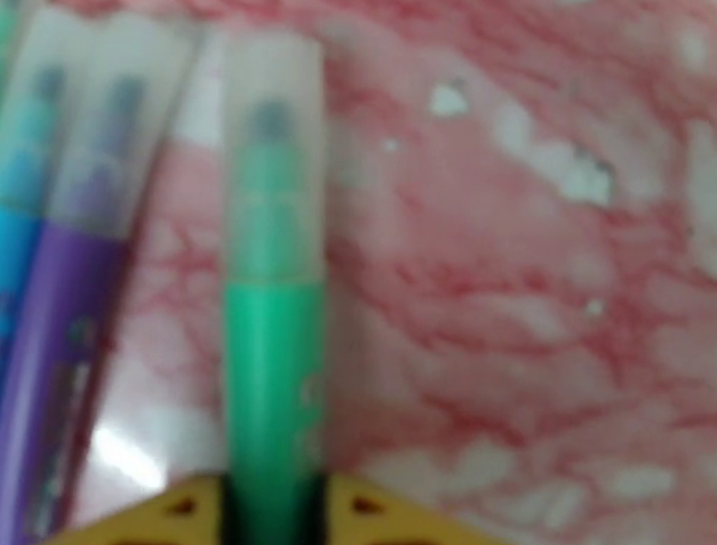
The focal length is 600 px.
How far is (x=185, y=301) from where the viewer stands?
0.324 feet

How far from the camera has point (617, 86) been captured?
0.330 ft

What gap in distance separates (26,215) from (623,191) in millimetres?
106

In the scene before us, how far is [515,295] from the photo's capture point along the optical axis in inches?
3.99

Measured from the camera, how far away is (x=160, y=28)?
90mm

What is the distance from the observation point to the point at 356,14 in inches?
3.85

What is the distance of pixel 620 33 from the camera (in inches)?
3.94

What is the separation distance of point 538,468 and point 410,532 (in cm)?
4.0

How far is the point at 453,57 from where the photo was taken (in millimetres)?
99

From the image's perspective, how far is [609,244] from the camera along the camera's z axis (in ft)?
0.334

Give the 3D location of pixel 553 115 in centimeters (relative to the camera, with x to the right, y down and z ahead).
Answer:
(3.6, -2.8, 10.0)

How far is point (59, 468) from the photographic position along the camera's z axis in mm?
93

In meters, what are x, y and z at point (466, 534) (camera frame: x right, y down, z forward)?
(0.015, 0.035, 0.072)

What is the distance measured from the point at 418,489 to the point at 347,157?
61 mm

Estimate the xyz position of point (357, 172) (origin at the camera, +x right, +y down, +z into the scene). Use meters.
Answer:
(0.000, -0.017, 0.099)

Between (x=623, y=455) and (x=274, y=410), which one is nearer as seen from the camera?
(x=274, y=410)

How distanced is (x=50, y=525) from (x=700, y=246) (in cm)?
13.8

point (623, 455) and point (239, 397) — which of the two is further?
point (623, 455)

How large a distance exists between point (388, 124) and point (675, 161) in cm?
5.9

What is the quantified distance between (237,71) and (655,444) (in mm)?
105
